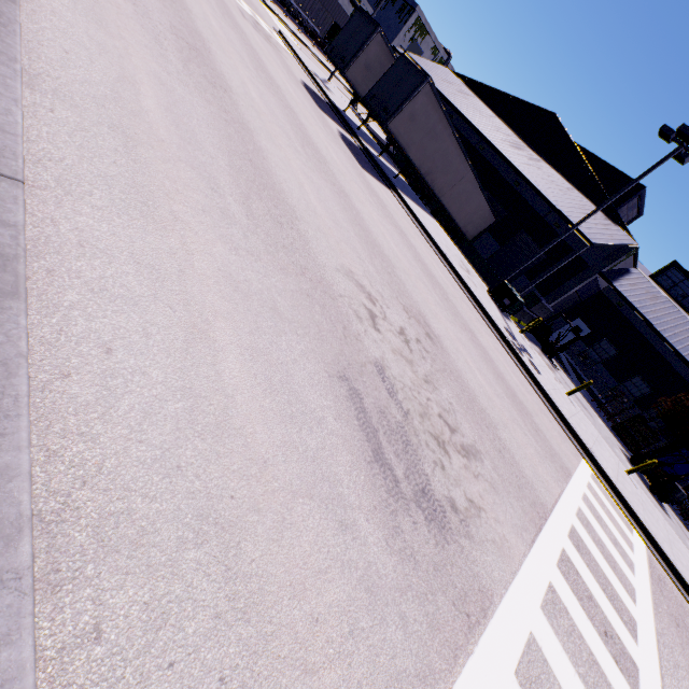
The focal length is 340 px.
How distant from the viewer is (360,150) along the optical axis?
64.4 feet

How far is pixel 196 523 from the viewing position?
7.84ft

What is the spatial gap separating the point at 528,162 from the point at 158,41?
2446 centimetres

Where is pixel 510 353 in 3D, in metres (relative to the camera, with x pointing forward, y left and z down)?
(14.05, -6.78, 0.37)

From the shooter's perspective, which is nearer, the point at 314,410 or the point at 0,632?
the point at 0,632

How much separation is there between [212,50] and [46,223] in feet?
35.1

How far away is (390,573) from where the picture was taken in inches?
130

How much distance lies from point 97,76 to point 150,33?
3869 millimetres

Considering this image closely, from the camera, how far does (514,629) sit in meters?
4.06

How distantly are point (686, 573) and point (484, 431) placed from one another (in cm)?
1087

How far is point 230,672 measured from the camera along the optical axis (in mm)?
2045

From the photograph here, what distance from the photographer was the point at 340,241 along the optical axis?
314 inches

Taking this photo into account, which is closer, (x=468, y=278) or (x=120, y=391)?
(x=120, y=391)

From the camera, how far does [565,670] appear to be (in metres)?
4.28

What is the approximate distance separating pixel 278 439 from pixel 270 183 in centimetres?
577

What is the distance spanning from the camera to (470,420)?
23.0 feet

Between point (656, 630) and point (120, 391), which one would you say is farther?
point (656, 630)

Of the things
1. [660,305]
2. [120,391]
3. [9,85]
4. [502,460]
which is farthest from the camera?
[660,305]

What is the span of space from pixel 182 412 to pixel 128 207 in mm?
2526

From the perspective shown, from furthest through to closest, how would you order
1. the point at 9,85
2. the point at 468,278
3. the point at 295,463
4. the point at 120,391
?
the point at 468,278
the point at 9,85
the point at 295,463
the point at 120,391

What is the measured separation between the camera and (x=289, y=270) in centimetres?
546

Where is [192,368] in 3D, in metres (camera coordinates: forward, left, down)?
(3.12, 1.38, 0.22)

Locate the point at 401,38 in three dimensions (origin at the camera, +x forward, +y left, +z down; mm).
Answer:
(63219, -10372, -56205)
